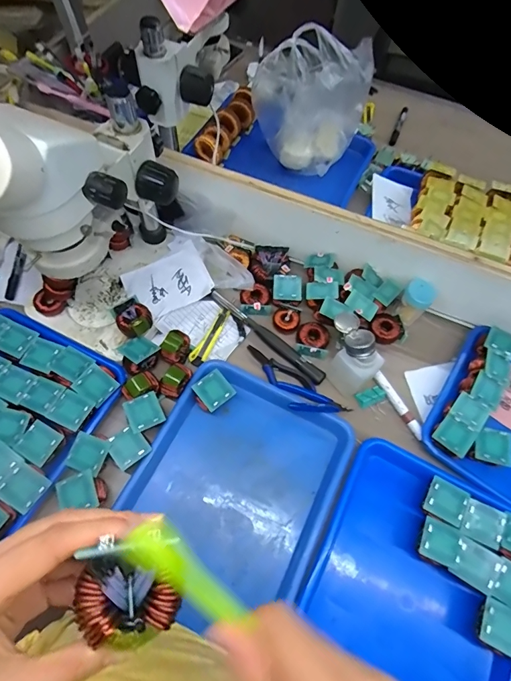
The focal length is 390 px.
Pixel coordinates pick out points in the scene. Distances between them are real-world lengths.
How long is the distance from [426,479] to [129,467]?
39.5cm

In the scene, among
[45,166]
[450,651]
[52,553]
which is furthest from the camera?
[450,651]

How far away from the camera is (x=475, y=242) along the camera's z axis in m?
0.685

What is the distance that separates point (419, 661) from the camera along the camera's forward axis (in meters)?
0.464

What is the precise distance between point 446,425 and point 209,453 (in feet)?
1.099

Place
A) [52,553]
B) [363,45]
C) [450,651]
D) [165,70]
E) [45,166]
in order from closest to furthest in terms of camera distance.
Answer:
[52,553] → [45,166] → [450,651] → [165,70] → [363,45]

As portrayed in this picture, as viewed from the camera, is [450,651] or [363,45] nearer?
[450,651]

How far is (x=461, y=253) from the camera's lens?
583mm

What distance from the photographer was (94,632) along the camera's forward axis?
0.544 ft

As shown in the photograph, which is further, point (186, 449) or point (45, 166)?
point (186, 449)

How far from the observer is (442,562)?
1.505ft

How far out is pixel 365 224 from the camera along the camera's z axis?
589 mm

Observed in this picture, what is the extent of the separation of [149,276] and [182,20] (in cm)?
43.0

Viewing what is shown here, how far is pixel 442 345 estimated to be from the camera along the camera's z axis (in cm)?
65.2

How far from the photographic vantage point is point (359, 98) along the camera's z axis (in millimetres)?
720

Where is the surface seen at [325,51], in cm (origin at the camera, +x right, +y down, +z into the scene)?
(11.8, -48.7, 65.1)

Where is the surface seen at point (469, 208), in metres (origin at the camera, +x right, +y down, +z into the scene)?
(0.401, -0.249, 0.725)

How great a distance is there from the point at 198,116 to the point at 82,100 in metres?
0.232

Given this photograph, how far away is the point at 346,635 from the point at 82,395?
0.453 metres

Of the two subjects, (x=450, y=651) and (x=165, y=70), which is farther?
(x=165, y=70)

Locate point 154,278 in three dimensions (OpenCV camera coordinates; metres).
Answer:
(-0.165, -0.101, 0.629)

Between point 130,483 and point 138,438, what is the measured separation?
0.059 metres

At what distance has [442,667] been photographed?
0.458 metres
